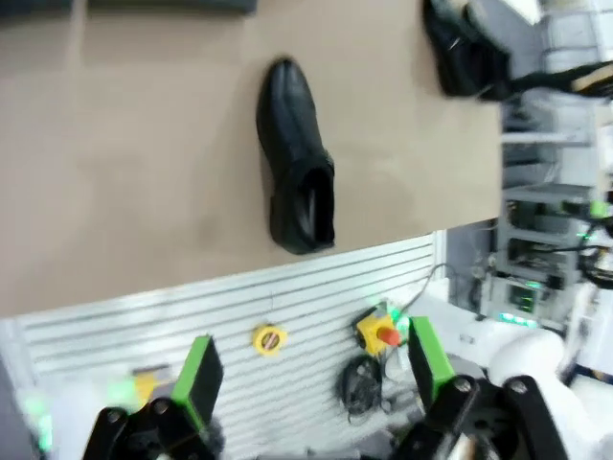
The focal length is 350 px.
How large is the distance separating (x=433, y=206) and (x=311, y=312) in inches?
13.22

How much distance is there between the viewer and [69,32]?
0.30 metres

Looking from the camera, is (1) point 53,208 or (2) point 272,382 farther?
(2) point 272,382

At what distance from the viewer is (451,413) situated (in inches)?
3.43

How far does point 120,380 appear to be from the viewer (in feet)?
1.74

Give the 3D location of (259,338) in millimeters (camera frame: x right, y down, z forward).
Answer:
(-93, 198, 645)

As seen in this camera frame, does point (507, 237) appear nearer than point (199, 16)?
No

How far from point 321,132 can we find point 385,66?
19.4 cm

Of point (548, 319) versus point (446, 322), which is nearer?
point (446, 322)

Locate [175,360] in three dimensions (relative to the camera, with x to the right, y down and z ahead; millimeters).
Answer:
(-244, 231, 585)

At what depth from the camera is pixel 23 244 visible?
1.053ft

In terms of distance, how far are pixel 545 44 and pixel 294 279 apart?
4.49m

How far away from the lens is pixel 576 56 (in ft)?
8.98

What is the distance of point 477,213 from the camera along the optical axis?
30.22 inches

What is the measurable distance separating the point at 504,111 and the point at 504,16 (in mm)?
1170

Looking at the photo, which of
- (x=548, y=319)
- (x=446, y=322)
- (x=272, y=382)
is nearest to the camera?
(x=272, y=382)

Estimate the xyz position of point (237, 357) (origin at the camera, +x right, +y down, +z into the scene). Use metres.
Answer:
(-0.140, 0.242, 0.652)

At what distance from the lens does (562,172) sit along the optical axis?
2.99m

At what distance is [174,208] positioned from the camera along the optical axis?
420 mm

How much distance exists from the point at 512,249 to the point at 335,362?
7.618 ft

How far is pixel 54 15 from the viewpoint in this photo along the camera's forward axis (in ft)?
0.94

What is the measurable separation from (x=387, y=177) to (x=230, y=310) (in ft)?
1.23

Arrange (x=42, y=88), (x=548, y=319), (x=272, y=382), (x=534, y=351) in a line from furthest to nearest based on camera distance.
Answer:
(x=548, y=319)
(x=272, y=382)
(x=534, y=351)
(x=42, y=88)
